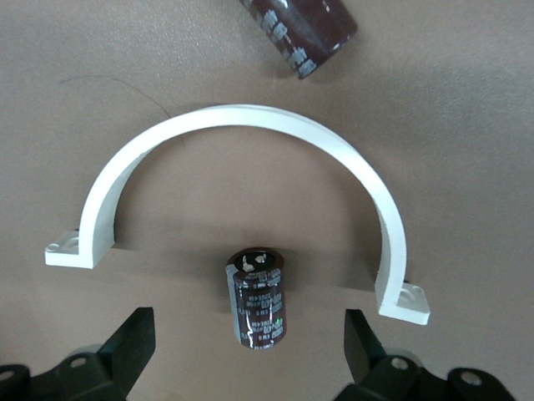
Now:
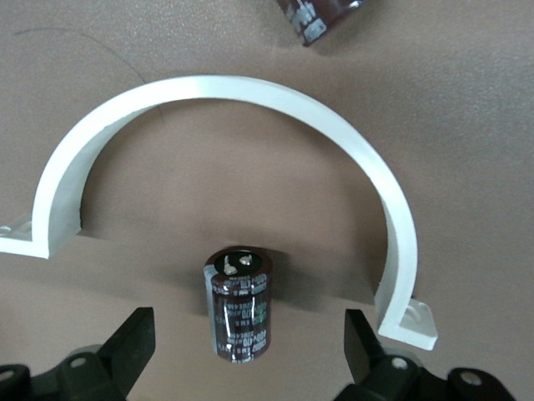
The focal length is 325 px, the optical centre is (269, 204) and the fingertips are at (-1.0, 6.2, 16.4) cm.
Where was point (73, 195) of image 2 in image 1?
[109, 214]
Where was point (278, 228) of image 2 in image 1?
[286, 229]
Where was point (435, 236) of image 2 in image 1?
[421, 227]
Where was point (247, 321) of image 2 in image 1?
[265, 311]
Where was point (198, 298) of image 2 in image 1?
[218, 295]
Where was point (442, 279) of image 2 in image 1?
[431, 264]
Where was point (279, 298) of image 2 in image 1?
[292, 289]
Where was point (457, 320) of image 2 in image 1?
[448, 299]
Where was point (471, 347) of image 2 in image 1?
[460, 321]
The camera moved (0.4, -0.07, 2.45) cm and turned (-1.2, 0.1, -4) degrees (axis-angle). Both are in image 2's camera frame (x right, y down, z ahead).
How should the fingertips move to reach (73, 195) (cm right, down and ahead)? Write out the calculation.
Same point in image 1: (109, 214)
Lens distortion: small
Corrected for the turn = (109, 214) rotated by (1.2, -0.1, 4) degrees = (108, 196)
Disparity in x = 108 - 73 = 35 px
Pixels from centre = 108 - 269 = -161 px
Depth = (focal length * move right - pixels from centre * move ahead) / disparity = (325 * 0.4 - (-161) * 2.45) / 35 = (130 - (-394.45)) / 35 = 524.45 / 35 = 15.0 cm
Right of the camera ≈ -9.2 cm
Down from the camera ≈ -0.4 cm
Offset = (right, down, depth) - fingertips = (-9.2, -0.4, 15.0) - (-1.0, 6.2, 16.4) = (-8.2, -6.6, -1.4) cm
Between the fingers? no
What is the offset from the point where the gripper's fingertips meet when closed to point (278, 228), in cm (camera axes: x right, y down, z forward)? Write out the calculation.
Same point in image 1: (286, 229)
Lens distortion: small
Corrected for the turn = (286, 229) rotated by (1.2, -0.1, 4) degrees = (284, 223)
Disparity in x = 284 - 278 = 6 px, too small to triangulate
Estimated depth ≈ 15.3 cm
Right of the camera = (x - centre x) * depth / focal length = (278 - 269) * 15.3 / 325 = 0.4 cm
Down from the camera = (y - centre y) * depth / focal length = (228 - 204) * 15.3 / 325 = 1.1 cm
Offset = (right, down, depth) - fingertips = (0.4, 1.1, 15.3) - (-1.0, 6.2, 16.4) = (1.4, -5.1, -1.1) cm
Between the fingers? no
